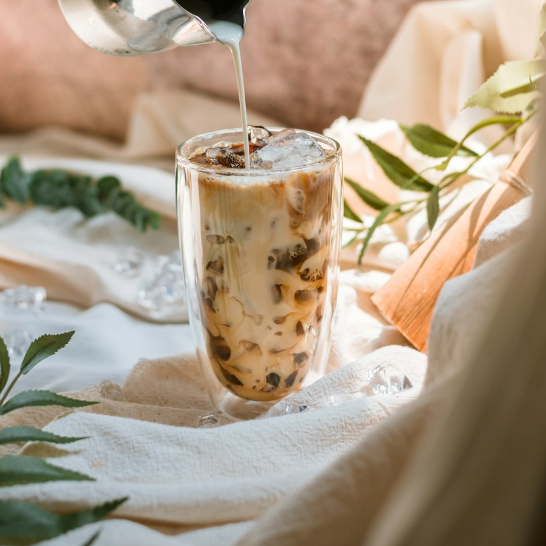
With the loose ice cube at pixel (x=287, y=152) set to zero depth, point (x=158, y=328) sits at 10.3 cm.
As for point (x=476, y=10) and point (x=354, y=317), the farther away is point (x=476, y=10).
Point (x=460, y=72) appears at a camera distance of 73.8 cm.
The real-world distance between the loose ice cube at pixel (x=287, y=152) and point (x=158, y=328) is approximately 15.4 cm.
